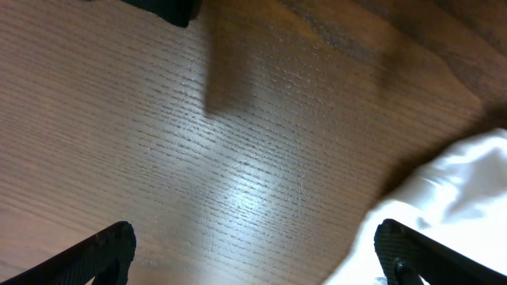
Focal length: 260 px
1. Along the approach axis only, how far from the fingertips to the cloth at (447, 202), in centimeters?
Approximately 5.2 cm
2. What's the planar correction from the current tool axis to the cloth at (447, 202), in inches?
Right by 4.6 in and down by 1.1 in
